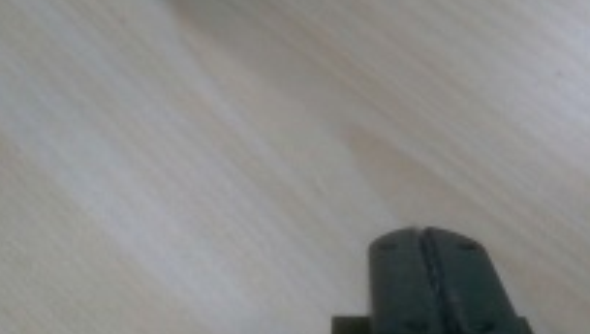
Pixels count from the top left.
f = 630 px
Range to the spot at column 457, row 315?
3.1 inches
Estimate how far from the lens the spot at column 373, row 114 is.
7.1 inches
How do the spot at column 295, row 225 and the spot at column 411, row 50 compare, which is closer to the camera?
the spot at column 295, row 225
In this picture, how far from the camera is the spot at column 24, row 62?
7.2 inches
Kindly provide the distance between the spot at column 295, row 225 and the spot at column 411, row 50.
2.8 inches
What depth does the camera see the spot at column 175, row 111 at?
6.9 inches
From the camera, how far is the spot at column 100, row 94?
7.0 inches
